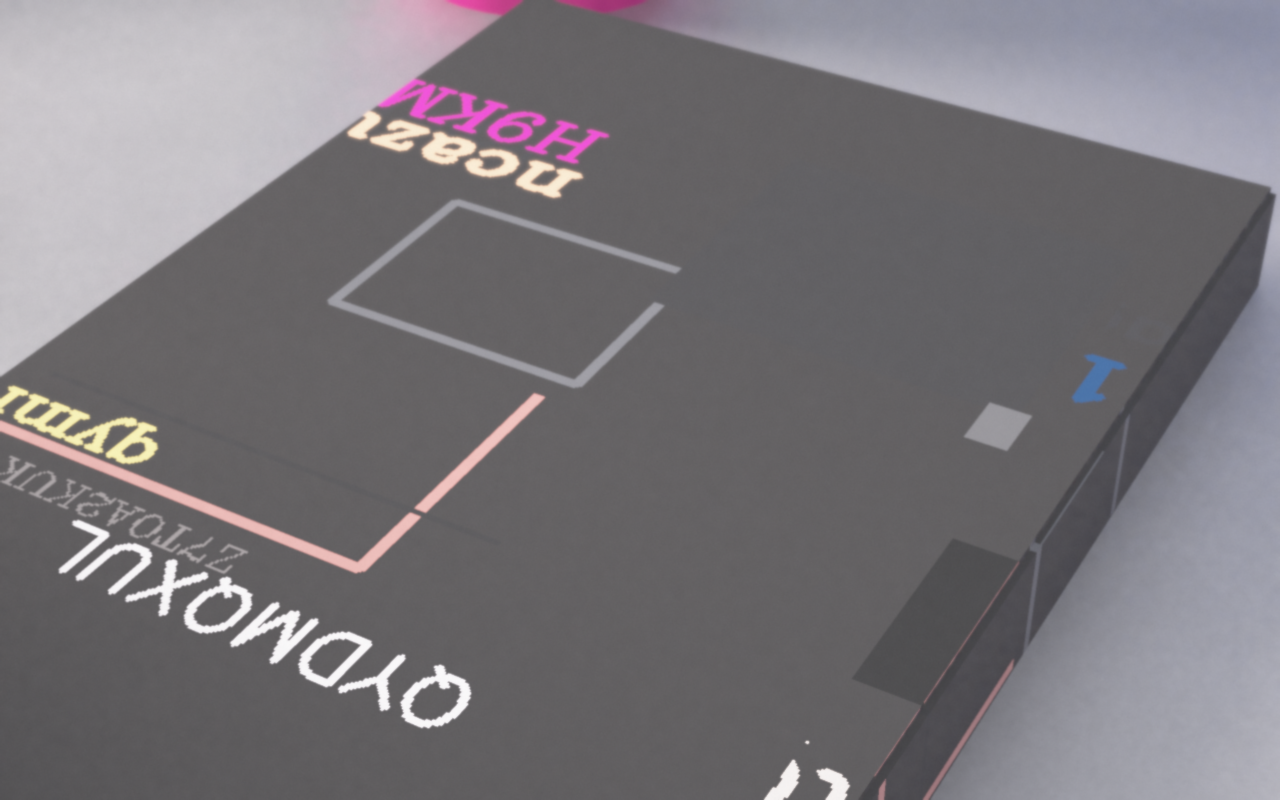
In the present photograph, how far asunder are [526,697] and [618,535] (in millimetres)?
32

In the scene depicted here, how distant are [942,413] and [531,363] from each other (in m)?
0.059

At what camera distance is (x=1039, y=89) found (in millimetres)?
424

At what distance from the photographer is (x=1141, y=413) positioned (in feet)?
1.040

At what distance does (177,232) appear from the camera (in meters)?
0.383

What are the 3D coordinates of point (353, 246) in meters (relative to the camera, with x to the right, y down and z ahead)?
(-0.044, -0.024, 0.344)

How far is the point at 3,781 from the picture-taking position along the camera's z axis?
25.2 centimetres

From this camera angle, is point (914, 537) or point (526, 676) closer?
point (526, 676)

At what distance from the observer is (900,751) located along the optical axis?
257 millimetres

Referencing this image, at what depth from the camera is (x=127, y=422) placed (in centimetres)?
30.7

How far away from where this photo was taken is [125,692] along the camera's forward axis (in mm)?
264

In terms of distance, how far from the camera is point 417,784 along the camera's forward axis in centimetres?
25.1

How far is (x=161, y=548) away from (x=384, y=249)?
7.5cm

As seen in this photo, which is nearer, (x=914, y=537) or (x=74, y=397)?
(x=914, y=537)

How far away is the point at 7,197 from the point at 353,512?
0.444 ft

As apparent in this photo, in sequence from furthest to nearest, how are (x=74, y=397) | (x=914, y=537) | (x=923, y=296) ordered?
(x=923, y=296) → (x=74, y=397) → (x=914, y=537)

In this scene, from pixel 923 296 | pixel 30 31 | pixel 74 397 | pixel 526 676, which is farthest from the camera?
pixel 30 31

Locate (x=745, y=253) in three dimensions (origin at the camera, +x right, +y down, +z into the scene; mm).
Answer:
(16, -23, 342)

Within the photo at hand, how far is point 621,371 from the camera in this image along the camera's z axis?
1.039 ft

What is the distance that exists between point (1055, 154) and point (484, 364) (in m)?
0.109

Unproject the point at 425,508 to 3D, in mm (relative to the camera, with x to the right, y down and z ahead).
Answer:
(-28, 14, 292)

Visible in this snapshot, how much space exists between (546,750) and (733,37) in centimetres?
22.0
